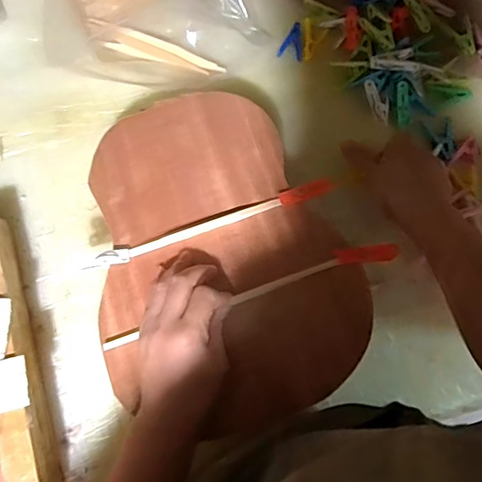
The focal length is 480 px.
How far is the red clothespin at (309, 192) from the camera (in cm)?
47.8
